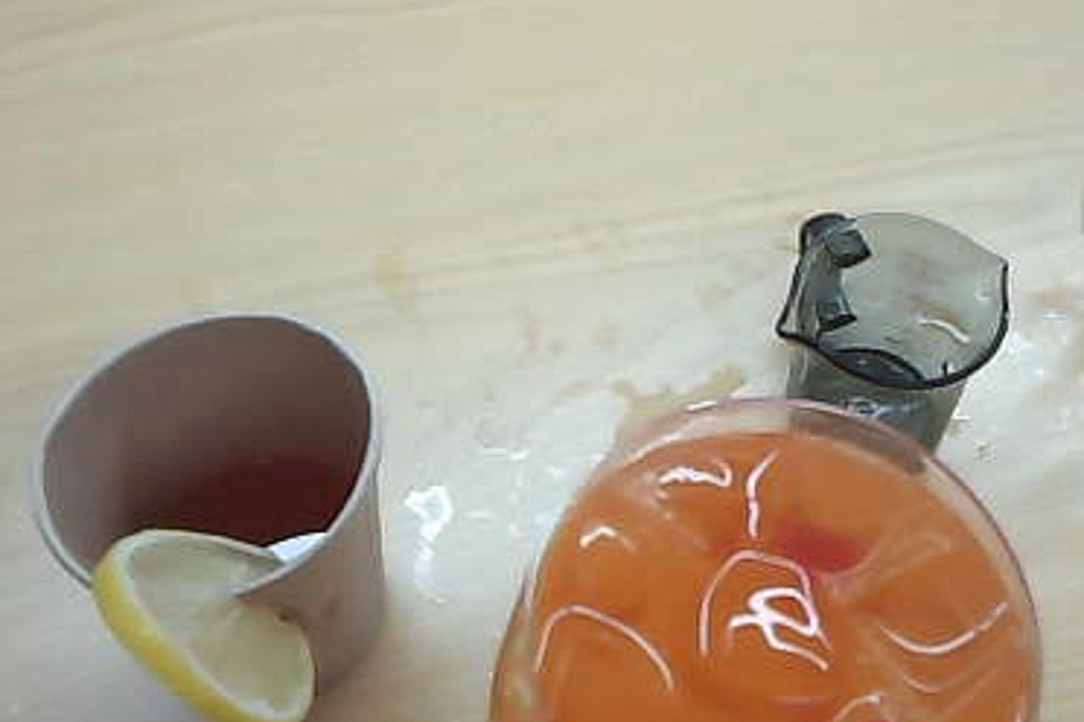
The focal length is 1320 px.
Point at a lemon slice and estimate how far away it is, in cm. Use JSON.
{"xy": [234, 659], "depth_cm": 26.9}
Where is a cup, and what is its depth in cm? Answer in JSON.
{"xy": [228, 426], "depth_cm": 34.3}
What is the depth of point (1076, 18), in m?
0.508
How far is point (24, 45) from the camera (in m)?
0.492
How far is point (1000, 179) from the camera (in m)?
0.463
